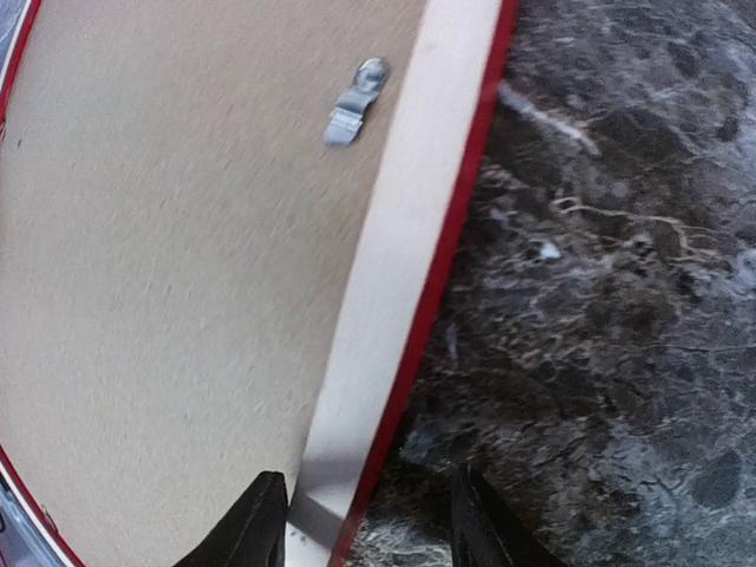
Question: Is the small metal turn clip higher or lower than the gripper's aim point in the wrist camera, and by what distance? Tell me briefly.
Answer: 84 millimetres up.

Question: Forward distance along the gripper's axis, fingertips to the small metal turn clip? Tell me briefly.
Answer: Approximately 45 millimetres.

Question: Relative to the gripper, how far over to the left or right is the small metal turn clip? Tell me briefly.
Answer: 6 millimetres to the left or so.

